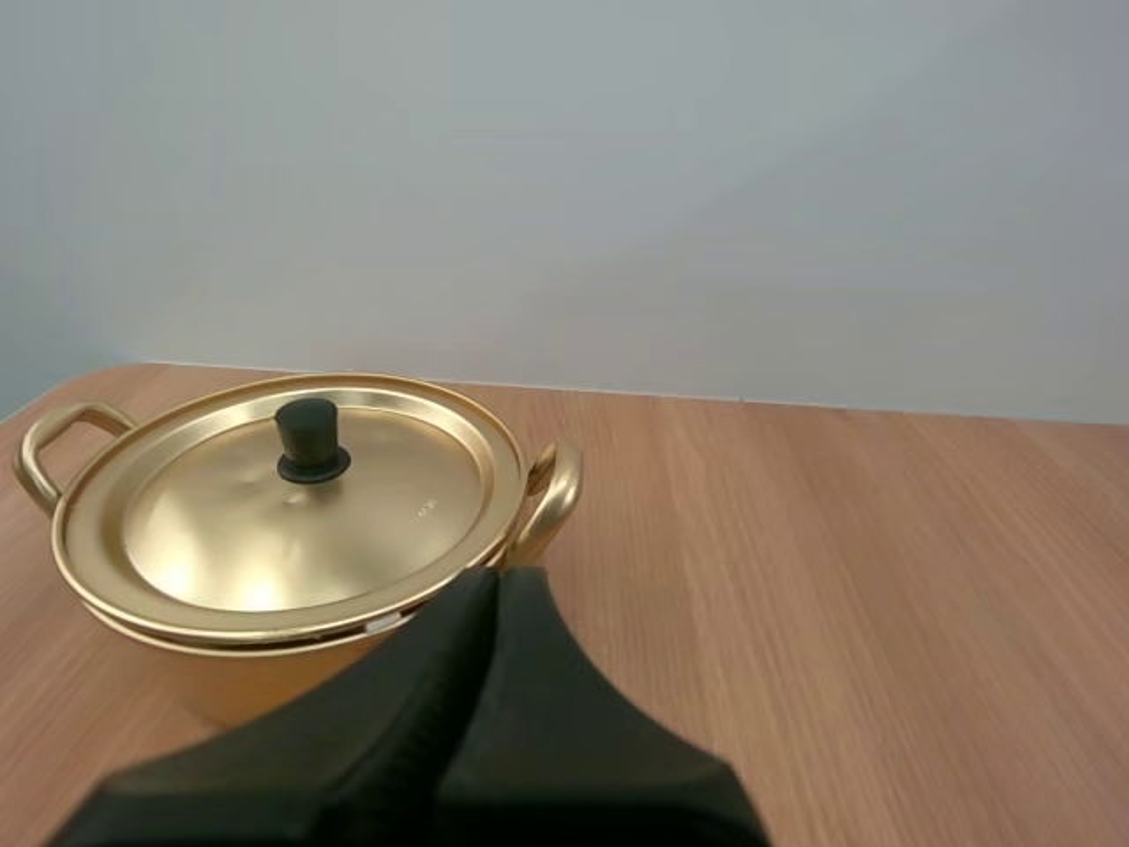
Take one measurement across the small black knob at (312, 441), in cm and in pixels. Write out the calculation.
Actual size ≈ 3.0 cm
Opposite edges: (309, 397), (315, 482)
Size in pixels = √((315 − 309)² + (482 − 397)²) = 85 px
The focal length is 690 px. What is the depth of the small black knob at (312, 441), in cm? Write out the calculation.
Depth = focal length × actual size ÷ size in pixels = 690 × 3.0 ÷ 85 = 24.4 cm
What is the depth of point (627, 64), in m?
0.393
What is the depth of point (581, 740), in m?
0.063
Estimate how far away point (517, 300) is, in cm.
47.1
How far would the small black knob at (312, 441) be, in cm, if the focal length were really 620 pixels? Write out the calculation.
Depth = focal length × actual size ÷ size in pixels = 620 × 3.0 ÷ 85 = 21.9 cm
